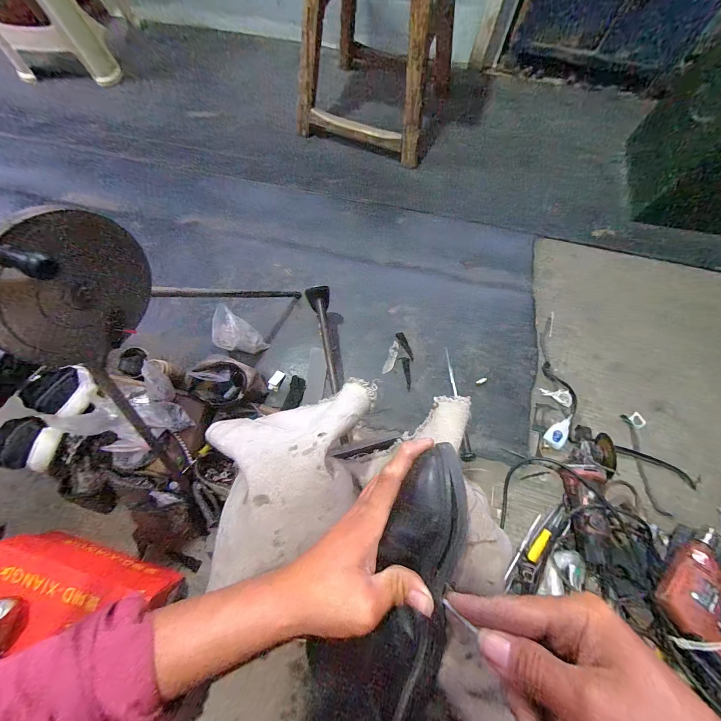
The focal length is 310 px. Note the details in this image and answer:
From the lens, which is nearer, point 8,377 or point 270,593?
point 270,593

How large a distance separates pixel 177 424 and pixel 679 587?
965mm

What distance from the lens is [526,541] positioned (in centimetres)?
65.1

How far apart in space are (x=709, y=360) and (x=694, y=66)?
74.4 centimetres

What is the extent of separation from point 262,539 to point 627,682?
244 millimetres

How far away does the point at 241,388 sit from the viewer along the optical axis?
0.647m

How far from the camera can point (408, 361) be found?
29.59 inches

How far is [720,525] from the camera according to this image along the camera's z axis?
2.155ft

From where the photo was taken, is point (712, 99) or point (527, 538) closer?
point (527, 538)

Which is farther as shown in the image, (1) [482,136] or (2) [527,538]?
(1) [482,136]

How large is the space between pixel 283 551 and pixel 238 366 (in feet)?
1.453

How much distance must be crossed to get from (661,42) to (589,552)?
4.029 ft

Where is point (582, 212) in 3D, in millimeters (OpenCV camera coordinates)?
(704, -468, 986)

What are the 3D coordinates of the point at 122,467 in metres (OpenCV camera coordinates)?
(-0.445, 0.200, 0.583)

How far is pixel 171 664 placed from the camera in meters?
0.201

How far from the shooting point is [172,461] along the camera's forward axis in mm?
620

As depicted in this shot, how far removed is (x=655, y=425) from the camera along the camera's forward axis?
0.735 meters

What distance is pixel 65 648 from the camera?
0.202 m

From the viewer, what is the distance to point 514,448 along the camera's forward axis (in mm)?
716

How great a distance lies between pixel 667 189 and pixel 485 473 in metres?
0.969

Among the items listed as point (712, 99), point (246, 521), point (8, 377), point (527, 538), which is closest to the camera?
point (246, 521)

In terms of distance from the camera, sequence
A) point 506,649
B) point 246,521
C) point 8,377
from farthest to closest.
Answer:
point 8,377
point 246,521
point 506,649

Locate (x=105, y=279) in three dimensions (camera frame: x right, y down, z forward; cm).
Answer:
(-32.5, -10.3, 39.7)
